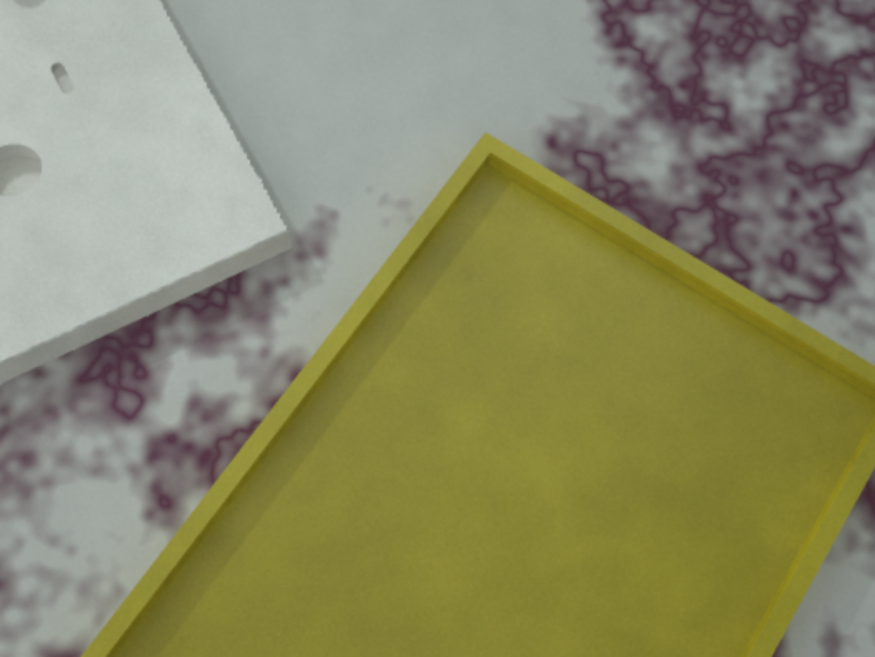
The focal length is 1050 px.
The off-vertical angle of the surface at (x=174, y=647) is 90 degrees.
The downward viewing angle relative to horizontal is 68 degrees.
